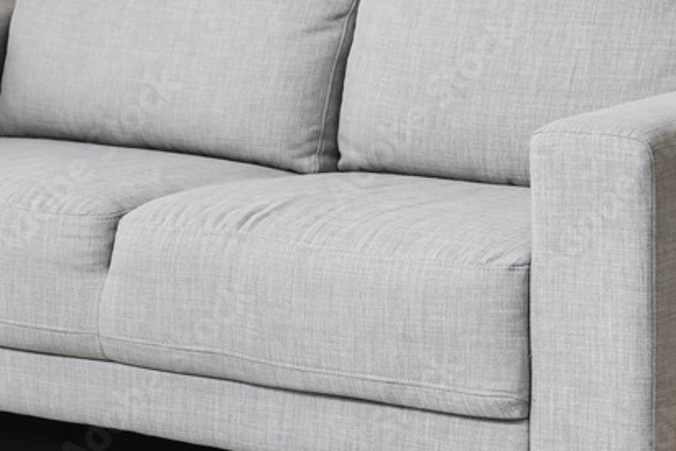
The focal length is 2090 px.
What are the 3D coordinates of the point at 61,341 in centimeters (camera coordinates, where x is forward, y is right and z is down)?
(300, -40, 17)

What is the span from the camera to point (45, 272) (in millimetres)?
2983

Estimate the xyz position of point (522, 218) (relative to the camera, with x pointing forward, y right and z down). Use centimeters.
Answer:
(286, 25, -1)

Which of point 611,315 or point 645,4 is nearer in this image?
point 611,315

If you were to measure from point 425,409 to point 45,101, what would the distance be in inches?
43.4

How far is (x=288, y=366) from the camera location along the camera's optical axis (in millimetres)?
2822

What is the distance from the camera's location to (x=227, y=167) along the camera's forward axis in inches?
131

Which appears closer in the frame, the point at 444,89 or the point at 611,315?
the point at 611,315

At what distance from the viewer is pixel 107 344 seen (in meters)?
2.96

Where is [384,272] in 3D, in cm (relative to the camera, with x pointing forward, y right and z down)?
(274, 6, 6)

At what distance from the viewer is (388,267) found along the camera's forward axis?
274 centimetres

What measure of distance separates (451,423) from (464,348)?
11 cm

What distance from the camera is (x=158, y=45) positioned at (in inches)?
137

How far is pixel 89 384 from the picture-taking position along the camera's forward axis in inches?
119

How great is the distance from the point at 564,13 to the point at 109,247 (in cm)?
78

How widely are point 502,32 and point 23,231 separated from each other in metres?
0.79

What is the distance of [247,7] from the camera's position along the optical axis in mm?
3419

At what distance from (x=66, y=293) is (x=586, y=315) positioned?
777 millimetres

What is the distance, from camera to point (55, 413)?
3.06 m

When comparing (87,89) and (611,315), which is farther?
(87,89)

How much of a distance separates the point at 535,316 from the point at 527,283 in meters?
0.04
